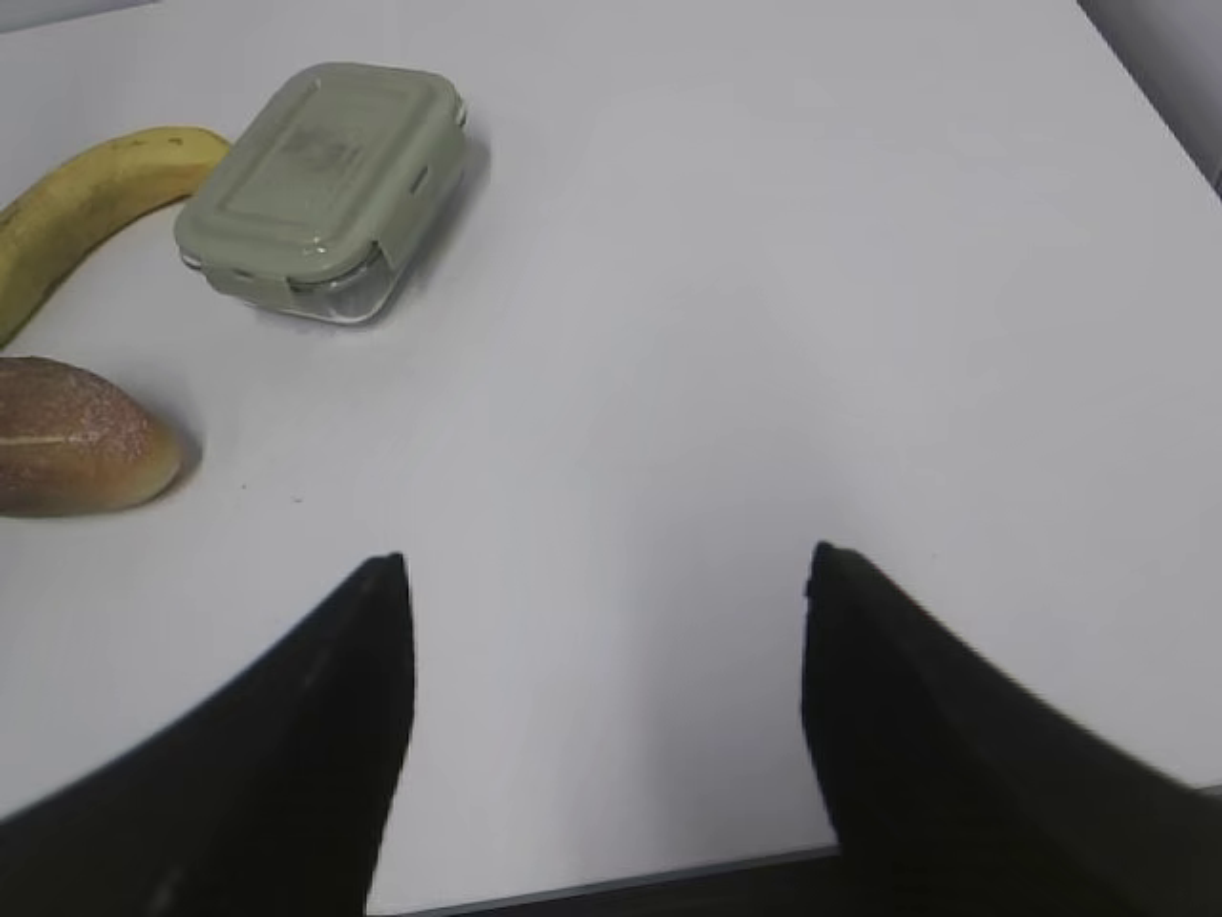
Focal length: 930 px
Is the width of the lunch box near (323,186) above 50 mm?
yes

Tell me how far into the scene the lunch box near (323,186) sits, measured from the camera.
approx. 0.429 m

